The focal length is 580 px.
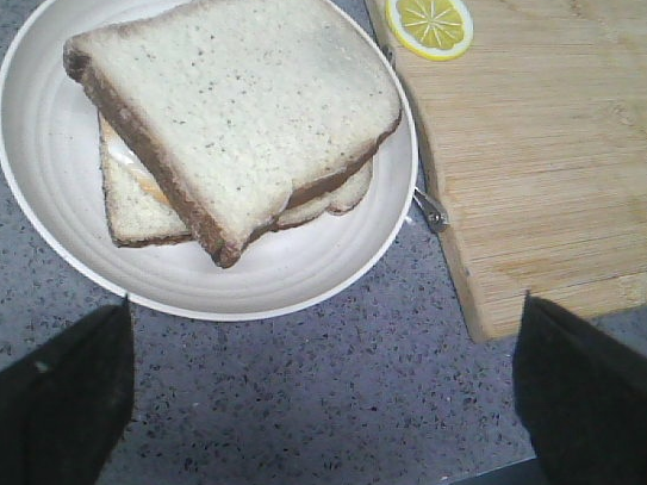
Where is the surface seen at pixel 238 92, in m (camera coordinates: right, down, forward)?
(-0.037, -0.066, 0.254)

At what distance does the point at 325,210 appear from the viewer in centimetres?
29.9

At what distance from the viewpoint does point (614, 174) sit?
359 mm

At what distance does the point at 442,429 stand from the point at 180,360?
4.99 inches

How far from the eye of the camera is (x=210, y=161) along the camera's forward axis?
0.235 m

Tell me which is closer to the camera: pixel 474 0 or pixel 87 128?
pixel 87 128

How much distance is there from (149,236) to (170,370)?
58 mm

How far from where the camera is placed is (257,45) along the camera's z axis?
26.9 cm

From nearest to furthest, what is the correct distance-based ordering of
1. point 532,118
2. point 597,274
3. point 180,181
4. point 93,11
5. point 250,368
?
1. point 180,181
2. point 250,368
3. point 93,11
4. point 597,274
5. point 532,118

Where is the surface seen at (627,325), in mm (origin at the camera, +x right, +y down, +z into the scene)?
(173, 47, 339)

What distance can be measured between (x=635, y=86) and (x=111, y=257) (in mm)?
351

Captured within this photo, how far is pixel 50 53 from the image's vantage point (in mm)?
274

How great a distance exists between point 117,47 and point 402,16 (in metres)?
0.179

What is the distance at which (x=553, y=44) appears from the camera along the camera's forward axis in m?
0.382

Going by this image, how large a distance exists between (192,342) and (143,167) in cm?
8.1

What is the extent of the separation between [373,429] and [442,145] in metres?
0.155

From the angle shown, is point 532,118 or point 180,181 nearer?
point 180,181

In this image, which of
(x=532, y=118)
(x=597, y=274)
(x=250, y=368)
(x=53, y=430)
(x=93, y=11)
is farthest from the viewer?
(x=532, y=118)

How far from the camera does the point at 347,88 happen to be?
0.282 meters

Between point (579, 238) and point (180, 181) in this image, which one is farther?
point (579, 238)

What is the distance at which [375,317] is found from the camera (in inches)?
11.59

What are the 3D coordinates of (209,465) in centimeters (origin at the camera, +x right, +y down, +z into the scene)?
(-4.7, 9.1, 24.8)

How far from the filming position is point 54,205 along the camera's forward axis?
251 millimetres
